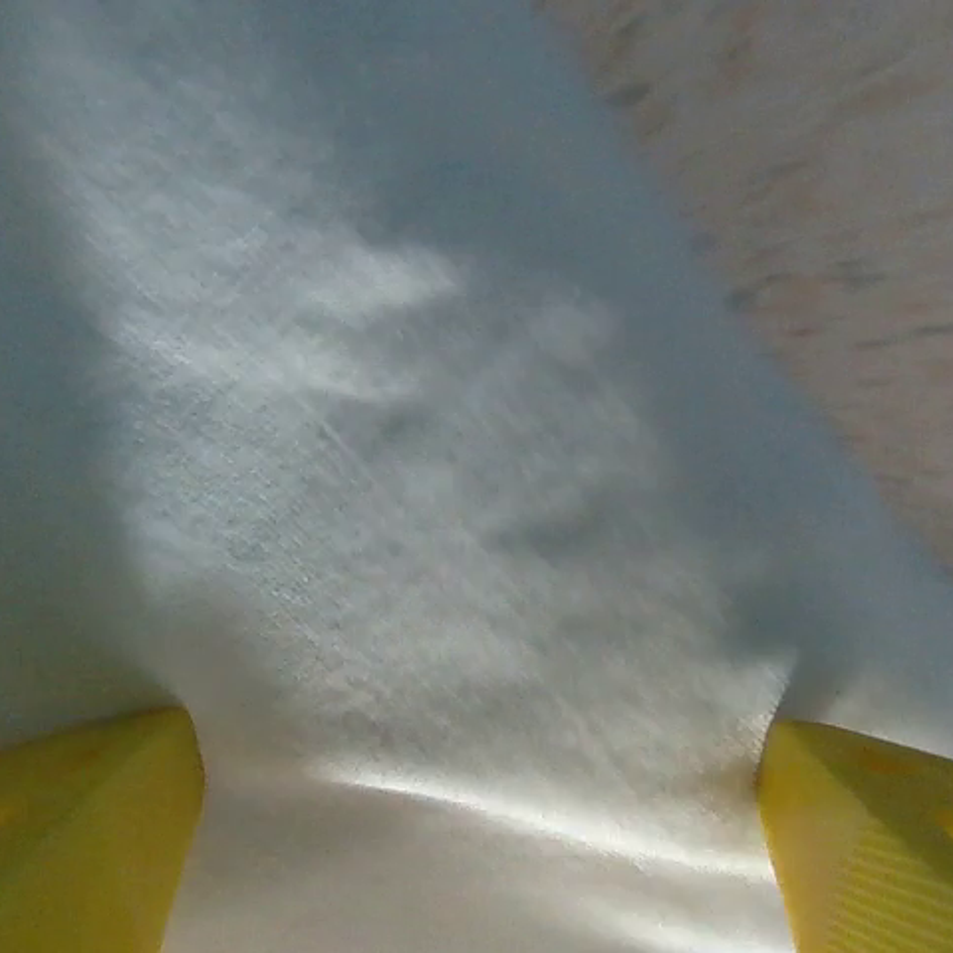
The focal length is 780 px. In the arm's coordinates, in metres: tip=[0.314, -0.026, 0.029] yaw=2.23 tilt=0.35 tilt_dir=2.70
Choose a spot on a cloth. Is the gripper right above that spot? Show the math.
Cloth: pixel (296, 386)
Where the gripper would land: (450, 705)
Error right in the image: about -0.016 m
Error up in the image: about 0.044 m
Image right, in the arm's axes = (cos(yaw), sin(yaw)) = (cos(2.23), sin(2.23)) = (-0.612, 0.790)
Image up, in the arm's axes = (-sin(yaw), cos(yaw)) = (-0.790, -0.612)
Move = error right * image right + error up * image up = -0.016 * (-0.612, 0.790) + 0.044 * (-0.790, -0.612) = (-0.025, -0.040) m
Target = tip + move = (0.314, -0.026) + (-0.025, -0.040) = (0.289, -0.066) m
Distance to move = sqrt((-0.025)^2 + (-0.040)^2) = 0.047 m
Lined up (within 0.02 m)? 0.047 >= 0.02, so no
